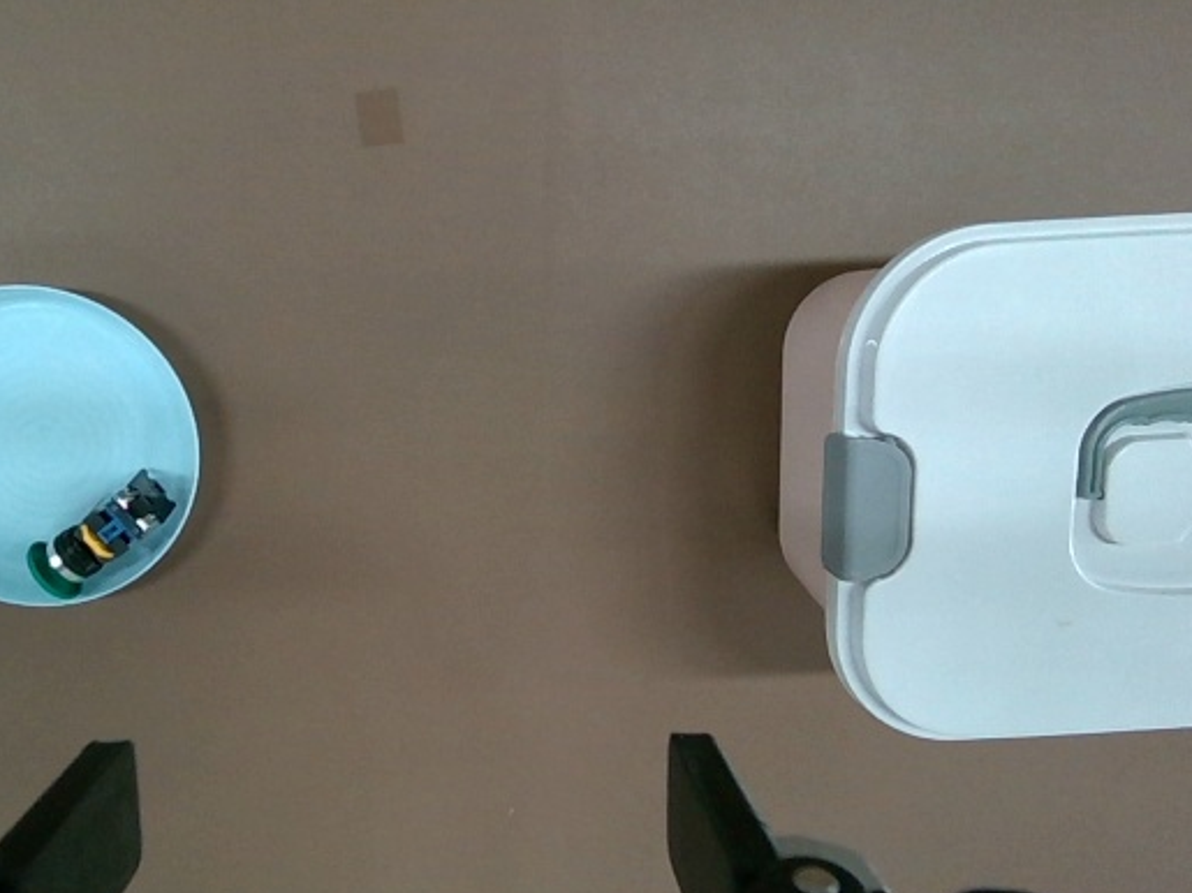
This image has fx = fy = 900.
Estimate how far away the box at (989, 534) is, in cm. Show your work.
Real size ≈ 23.1 cm
Edge pixels: (989, 225), (989, 739)
Size in pixels = 739 - 225 = 514 px
Distance from the camera = focal length * real size / size in pixels = 900 * 23.1 / 514 = 40.4 cm
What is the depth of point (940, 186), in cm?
51.5
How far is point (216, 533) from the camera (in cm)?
53.3
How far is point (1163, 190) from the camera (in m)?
0.520
